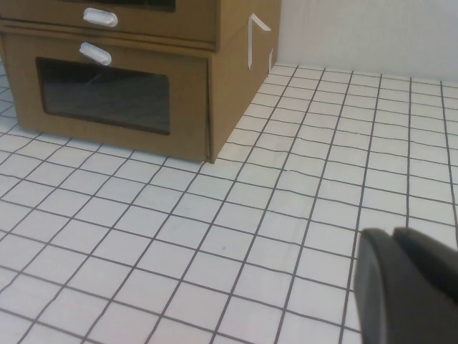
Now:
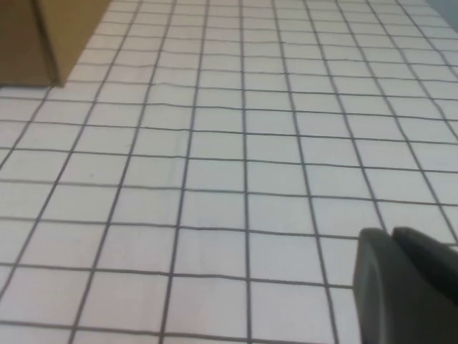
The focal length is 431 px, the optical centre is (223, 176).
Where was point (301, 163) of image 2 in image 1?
hidden
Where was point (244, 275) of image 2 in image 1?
out of view
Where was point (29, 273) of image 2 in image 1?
[170, 323]
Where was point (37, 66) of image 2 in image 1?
[197, 147]
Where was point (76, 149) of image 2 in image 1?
[215, 222]
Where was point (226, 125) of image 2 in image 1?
[341, 220]
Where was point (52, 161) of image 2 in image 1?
[196, 230]
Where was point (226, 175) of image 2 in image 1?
[333, 270]
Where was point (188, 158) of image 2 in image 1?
[302, 246]
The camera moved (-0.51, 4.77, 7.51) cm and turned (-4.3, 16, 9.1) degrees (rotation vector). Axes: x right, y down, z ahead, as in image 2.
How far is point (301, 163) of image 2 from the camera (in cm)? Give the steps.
Same point in image 1: hidden, so can't triangulate
Estimated depth ≈ 35.1 cm
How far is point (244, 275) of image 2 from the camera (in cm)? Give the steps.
Same point in image 1: out of view, so can't triangulate
Estimated depth ≈ 26.5 cm
